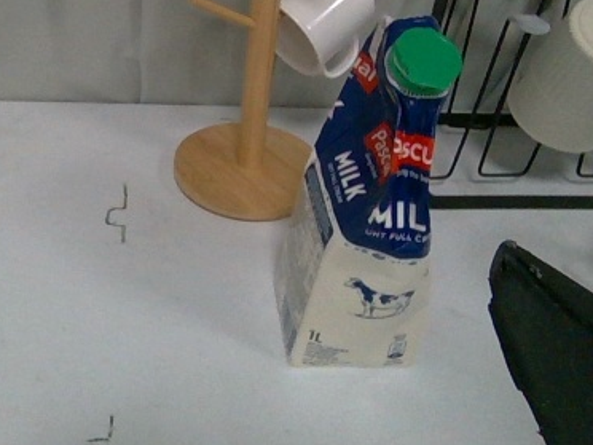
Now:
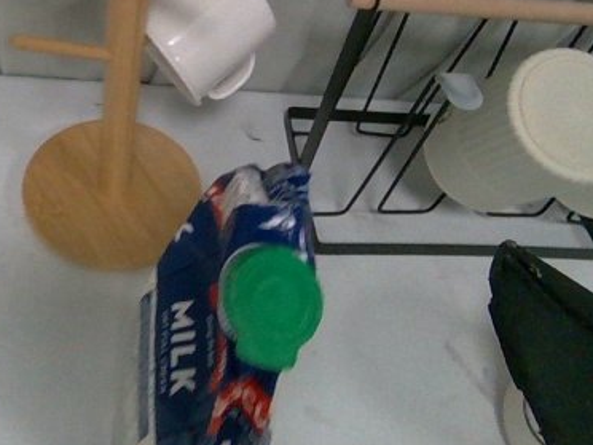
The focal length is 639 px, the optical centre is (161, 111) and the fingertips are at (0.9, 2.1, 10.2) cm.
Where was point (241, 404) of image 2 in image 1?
[410, 159]
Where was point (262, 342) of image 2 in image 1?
[429, 72]
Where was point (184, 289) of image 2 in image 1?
[344, 145]
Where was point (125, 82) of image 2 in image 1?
[265, 46]
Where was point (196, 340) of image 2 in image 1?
[360, 169]
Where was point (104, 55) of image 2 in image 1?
[250, 23]
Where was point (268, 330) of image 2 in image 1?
[433, 65]
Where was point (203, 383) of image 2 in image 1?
[372, 186]
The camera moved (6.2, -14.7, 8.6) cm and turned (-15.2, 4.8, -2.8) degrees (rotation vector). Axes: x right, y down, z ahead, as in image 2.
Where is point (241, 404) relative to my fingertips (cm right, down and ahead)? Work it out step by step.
Same point in image 1: (410, 159)
Lens distortion: small
With the camera's turn undone = (410, 159) rotated by (15.2, -4.8, 2.8) degrees = (354, 0)
Disparity in y = 0 − 404 = -404 px
Pixels from centre = 0 − 111 = -111 px
Depth = (focal length × move down − pixels from centre × move ahead) / disparity = (639 × (-14.7) − (-111) × 8.6) / (-404) = (-9393.3 − (-954.6)) / (-404) = -8438.7 / (-404) = 20.9 cm
Right of the camera = (x − centre x) × depth / focal length = (241 − 161) × 20.9 / 639 = 2.6 cm
Down from the camera = (y − centre y) × depth / focal length = (404 − 111) × 20.9 / 639 = 9.6 cm
From the fingertips = (right, down, depth) − fingertips = (2.6, 9.6, 20.9) − (0.9, 2.1, 10.2) = (1.7, 7.5, 10.7) cm
Would the fingertips close on that exact spot? no
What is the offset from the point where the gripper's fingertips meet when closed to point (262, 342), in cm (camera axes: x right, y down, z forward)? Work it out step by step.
Same point in image 1: (429, 72)
Lens distortion: small
With the camera's turn undone = (429, 72) rotated by (15.2, -4.8, 2.8) degrees = (385, -89)
Disparity in y = -89 − 342 = -431 px
Pixels from centre = -89 − 111 = -200 px
Depth = (focal length × move down − pixels from centre × move ahead) / disparity = (639 × (-14.7) − (-200) × 8.6) / (-431) = (-9393.3 − (-1720)) / (-431) = -7673.3 / (-431) = 17.8 cm
Right of the camera = (x − centre x) × depth / focal length = (262 − 161) × 17.8 / 639 = 2.8 cm
Down from the camera = (y − centre y) × depth / focal length = (342 − 111) × 17.8 / 639 = 6.4 cm
From the fingertips = (right, down, depth) − fingertips = (2.8, 6.4, 17.8) − (0.9, 2.1, 10.2) = (1.9, 4.3, 7.6) cm
Would the fingertips close on that exact spot? no
